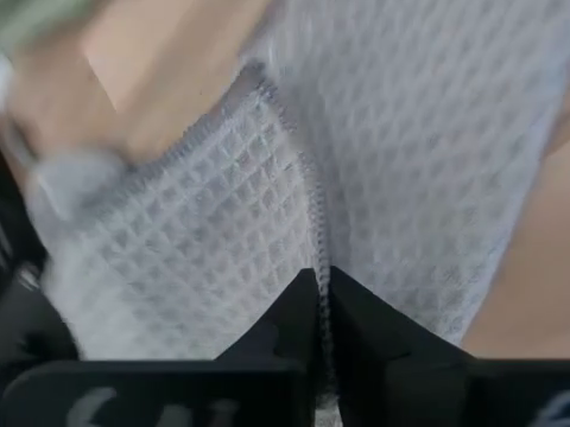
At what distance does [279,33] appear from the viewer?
0.137 metres

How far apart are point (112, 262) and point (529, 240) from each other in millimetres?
153

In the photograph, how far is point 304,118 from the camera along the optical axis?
134mm

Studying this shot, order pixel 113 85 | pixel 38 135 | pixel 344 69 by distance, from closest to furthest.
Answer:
1. pixel 344 69
2. pixel 113 85
3. pixel 38 135

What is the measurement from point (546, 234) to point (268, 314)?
0.085 m

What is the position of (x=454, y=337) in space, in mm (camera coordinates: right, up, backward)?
(52, -38, -118)

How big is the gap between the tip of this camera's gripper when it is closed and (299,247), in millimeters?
24

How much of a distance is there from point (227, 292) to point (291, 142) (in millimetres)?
62

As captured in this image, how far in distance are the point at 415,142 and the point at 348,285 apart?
5.5 cm

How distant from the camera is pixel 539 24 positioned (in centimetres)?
10.3

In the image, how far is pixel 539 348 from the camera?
112 millimetres

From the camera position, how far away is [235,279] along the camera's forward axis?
146 millimetres

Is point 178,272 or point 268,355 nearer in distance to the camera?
point 268,355

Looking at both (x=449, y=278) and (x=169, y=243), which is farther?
(x=169, y=243)

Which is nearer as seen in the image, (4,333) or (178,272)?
(178,272)

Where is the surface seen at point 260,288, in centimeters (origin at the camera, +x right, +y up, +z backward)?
(-0.9, -2.8, -14.1)

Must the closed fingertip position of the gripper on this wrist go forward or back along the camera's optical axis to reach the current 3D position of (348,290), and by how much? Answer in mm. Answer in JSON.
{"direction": "back", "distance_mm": 22}

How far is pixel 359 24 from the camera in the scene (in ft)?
0.409

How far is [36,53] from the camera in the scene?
0.731ft

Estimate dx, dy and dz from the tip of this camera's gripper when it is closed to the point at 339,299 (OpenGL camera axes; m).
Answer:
(0.003, 0.002, 0.026)

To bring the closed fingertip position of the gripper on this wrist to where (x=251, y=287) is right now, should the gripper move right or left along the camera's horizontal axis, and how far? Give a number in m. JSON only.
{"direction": "left", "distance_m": 0.022}

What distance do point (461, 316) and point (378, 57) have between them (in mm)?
85

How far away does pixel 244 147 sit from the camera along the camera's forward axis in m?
0.141

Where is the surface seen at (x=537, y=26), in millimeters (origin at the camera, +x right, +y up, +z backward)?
(68, 50, -103)

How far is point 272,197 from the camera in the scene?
13.7cm

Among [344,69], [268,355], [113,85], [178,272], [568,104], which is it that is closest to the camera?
[268,355]

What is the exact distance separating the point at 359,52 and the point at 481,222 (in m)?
0.066
